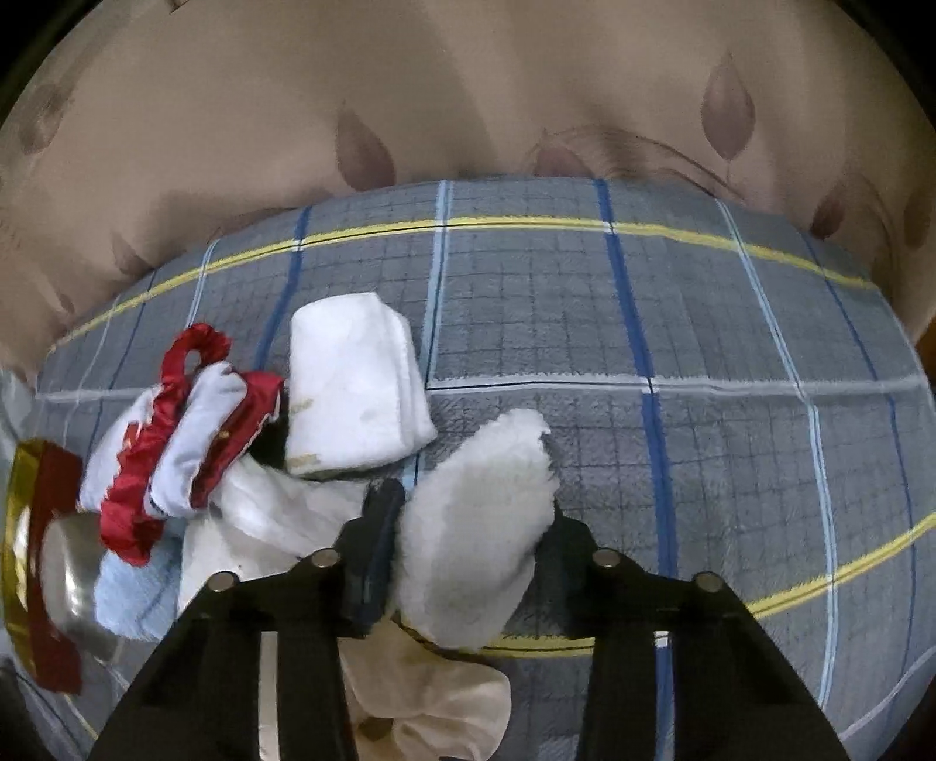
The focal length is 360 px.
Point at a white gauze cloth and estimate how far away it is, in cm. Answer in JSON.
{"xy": [472, 524], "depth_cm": 9.0}
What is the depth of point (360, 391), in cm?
13.6
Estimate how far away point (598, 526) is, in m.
0.12
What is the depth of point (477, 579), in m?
0.09
